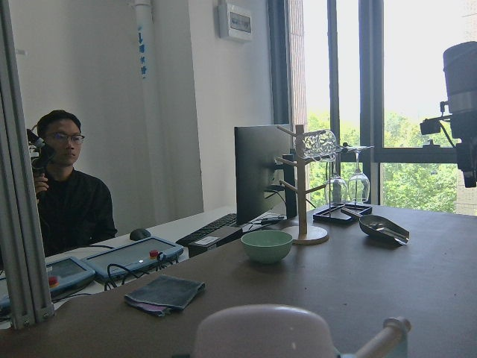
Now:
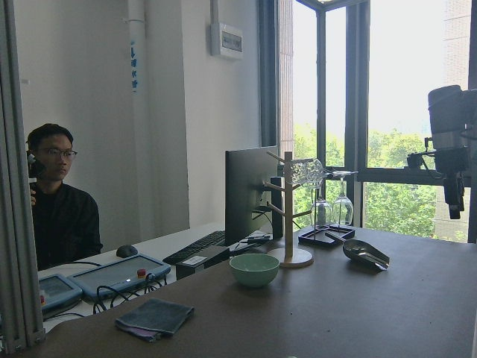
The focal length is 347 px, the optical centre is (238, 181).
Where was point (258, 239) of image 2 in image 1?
[272, 219]
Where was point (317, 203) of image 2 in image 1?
[331, 180]
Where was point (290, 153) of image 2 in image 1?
[301, 126]
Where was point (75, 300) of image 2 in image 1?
[88, 281]
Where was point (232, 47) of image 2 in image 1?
[241, 28]
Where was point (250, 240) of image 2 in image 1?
[263, 221]
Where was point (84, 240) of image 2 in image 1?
[98, 225]
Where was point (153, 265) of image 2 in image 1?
[166, 246]
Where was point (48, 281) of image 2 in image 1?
[62, 264]
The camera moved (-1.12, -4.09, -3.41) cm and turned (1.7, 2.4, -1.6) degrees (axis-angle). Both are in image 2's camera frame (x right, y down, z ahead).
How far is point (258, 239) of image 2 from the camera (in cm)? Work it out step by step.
Same point in image 1: (272, 219)
Lens distortion: small
With the camera's turn undone = (272, 219) rotated by (-1.7, -2.4, 1.6) degrees = (256, 230)
Parallax in y = 230 - 239 = -9 px, too small to triangulate
Depth by eye: about 144.7 cm
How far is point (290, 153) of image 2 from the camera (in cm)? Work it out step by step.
Same point in image 1: (301, 126)
Lens distortion: small
With the camera's turn undone = (301, 126) rotated by (-1.7, -2.4, 1.6) degrees = (287, 138)
Parallax in y = 138 - 153 = -15 px
Pixels from centre = 138 - 181 = -43 px
Depth = (focal length * move down - pixels from centre * move ahead) / parallax = (347 * (-4.09) - (-43) * (-3.41)) / (-15) = (-1419.23 - 146.63) / (-15) = -1565.86 / (-15) = 104.4 cm
